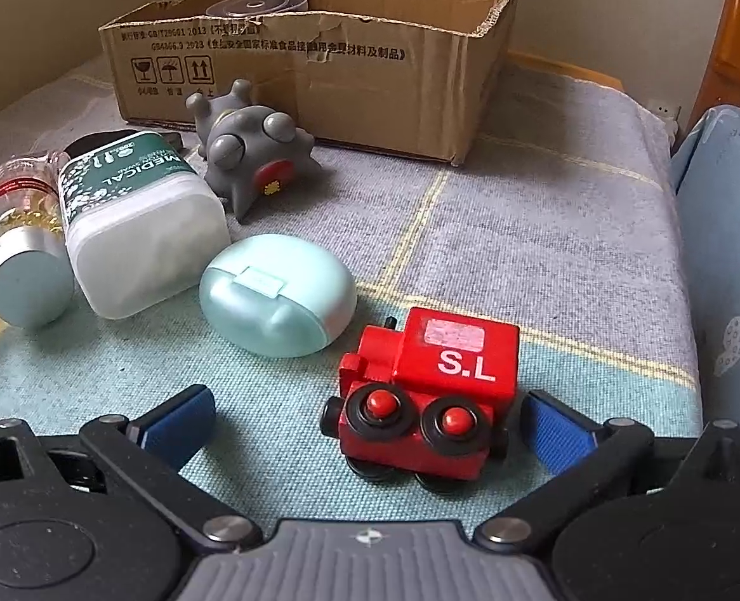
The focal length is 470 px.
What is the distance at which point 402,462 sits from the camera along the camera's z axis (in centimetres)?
12.9

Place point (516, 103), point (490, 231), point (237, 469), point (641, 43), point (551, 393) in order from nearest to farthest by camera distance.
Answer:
point (237, 469) → point (551, 393) → point (490, 231) → point (516, 103) → point (641, 43)

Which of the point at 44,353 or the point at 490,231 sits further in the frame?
the point at 490,231

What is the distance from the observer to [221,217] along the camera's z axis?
176 mm

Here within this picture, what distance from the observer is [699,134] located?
2.445ft

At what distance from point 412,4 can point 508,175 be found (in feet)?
0.85

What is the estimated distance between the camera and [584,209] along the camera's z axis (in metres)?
0.23

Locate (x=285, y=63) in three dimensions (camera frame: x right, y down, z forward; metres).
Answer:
(-0.046, -0.128, 0.231)

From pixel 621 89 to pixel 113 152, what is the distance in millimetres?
418

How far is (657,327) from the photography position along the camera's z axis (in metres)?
0.18

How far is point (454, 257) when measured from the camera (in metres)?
0.20

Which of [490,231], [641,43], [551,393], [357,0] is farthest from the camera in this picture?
[641,43]

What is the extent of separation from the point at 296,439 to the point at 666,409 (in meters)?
0.14

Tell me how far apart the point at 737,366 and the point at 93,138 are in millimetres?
696

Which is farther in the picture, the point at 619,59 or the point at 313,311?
the point at 619,59

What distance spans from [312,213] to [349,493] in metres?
0.14

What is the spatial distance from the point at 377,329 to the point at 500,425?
0.05 meters

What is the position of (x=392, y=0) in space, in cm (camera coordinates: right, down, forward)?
(2.2, -29.2, 39.5)

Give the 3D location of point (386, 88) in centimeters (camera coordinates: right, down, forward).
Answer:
(0.8, -10.8, 22.5)

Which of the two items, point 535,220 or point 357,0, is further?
point 357,0

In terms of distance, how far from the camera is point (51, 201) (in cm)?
17.9

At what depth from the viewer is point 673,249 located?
0.21m

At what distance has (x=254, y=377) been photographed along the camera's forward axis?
16.2 cm
